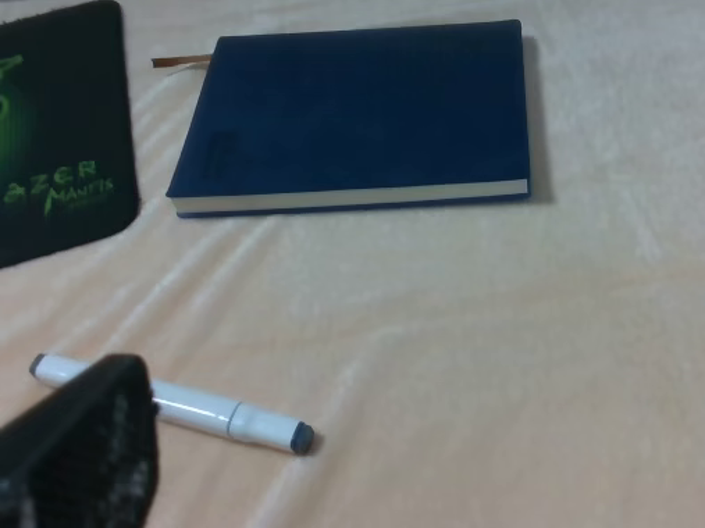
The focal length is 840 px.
Shift the hand to face the pen: how much over and up or down? -> 10.2 centimeters left / 17.2 centimeters down
how much further forward from the fingertips to the pen -> 22.7 centimeters
With respect to the gripper, is the notebook at x=387, y=117 located on the left or on the right? -> left
